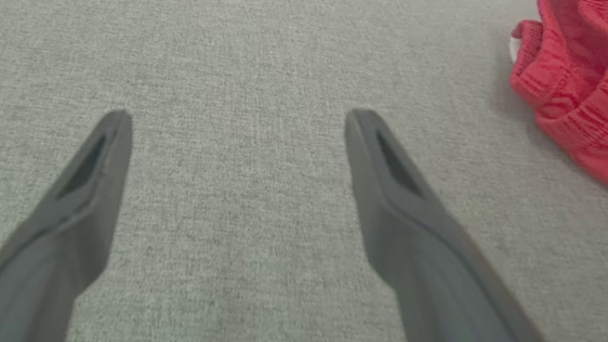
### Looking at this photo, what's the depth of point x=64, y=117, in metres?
0.206 m

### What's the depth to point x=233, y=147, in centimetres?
21.9 cm

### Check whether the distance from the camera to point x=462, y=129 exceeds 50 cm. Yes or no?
no

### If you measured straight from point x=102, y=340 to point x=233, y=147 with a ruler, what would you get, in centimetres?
9.1 cm

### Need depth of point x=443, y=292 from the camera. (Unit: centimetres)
7.4 cm

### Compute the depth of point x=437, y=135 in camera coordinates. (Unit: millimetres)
260 mm

